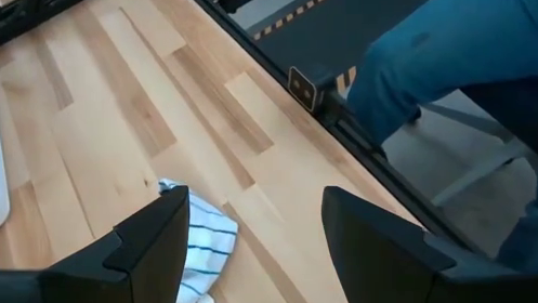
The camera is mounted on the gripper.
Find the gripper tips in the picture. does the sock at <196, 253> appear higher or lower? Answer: Lower
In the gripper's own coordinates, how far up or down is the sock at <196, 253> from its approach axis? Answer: Down by 0.138 meters
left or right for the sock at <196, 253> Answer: Left
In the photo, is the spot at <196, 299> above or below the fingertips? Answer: Below
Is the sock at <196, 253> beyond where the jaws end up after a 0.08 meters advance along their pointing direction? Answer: Yes
